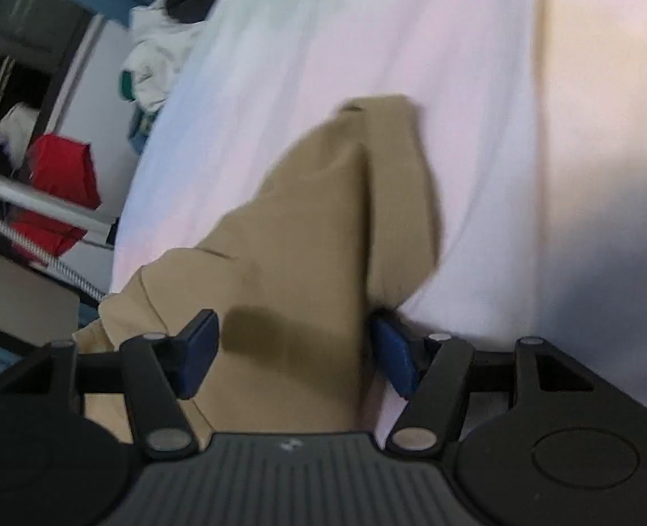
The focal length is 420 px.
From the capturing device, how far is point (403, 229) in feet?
0.431

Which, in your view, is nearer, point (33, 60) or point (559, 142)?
point (559, 142)

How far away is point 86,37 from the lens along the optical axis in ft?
3.754

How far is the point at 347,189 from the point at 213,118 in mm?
178

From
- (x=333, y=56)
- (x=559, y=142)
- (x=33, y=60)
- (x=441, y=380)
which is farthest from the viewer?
(x=33, y=60)

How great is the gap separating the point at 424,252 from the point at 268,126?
12.9 cm

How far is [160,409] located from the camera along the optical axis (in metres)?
0.064

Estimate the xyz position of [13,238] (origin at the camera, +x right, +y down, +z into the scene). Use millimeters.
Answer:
(-811, -45, 889)

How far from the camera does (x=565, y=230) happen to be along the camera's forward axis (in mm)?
93

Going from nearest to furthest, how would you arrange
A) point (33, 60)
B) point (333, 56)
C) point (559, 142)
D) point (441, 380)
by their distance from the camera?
1. point (441, 380)
2. point (559, 142)
3. point (333, 56)
4. point (33, 60)

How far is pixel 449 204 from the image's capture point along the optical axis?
123mm

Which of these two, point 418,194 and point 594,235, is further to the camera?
point 418,194

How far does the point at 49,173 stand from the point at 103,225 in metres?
0.284

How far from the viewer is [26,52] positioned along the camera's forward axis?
116.7cm

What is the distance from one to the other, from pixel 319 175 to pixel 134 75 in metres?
1.065

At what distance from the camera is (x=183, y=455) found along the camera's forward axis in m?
0.057

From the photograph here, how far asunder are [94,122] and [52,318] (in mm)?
755

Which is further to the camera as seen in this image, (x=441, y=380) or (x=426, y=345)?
(x=426, y=345)

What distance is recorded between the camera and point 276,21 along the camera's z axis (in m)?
0.249

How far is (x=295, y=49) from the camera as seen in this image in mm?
217

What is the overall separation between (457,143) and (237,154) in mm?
146

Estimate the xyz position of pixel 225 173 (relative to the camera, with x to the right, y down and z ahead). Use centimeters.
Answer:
(-5.7, -5.2, 23.9)

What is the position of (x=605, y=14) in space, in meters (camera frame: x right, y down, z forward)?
(0.086, -0.070, 0.088)
